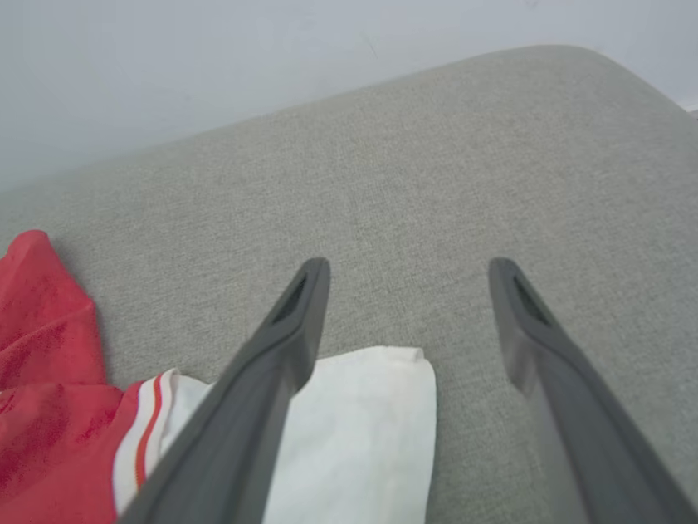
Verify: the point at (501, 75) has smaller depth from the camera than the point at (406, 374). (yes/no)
No.
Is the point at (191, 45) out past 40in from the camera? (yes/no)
No.
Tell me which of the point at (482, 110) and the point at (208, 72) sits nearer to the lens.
Going with the point at (482, 110).
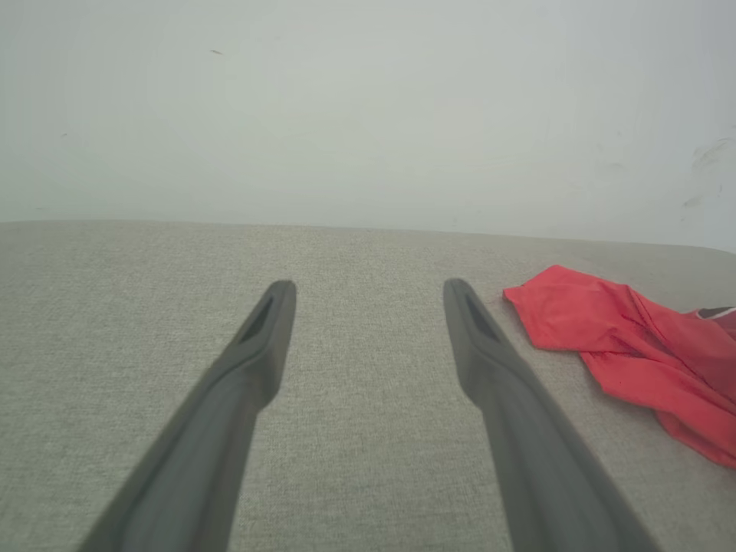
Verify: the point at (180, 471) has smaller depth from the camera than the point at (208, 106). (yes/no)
Yes.
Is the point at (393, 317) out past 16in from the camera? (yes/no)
No.
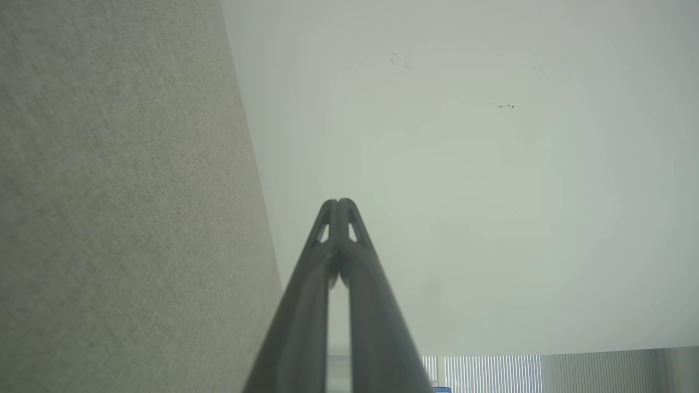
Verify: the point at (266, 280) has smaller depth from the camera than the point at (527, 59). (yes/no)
Yes.
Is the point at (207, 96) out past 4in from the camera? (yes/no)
Yes.
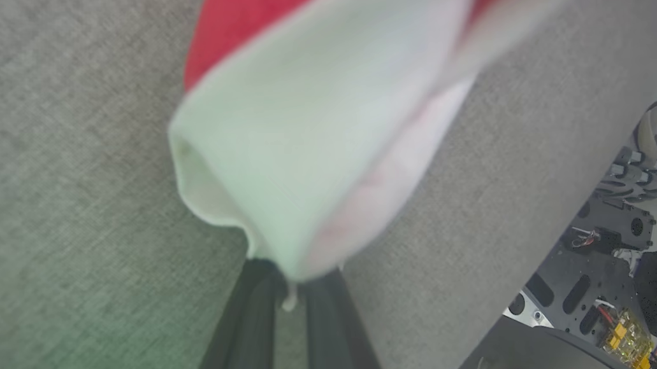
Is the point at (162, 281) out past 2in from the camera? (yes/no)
Yes.
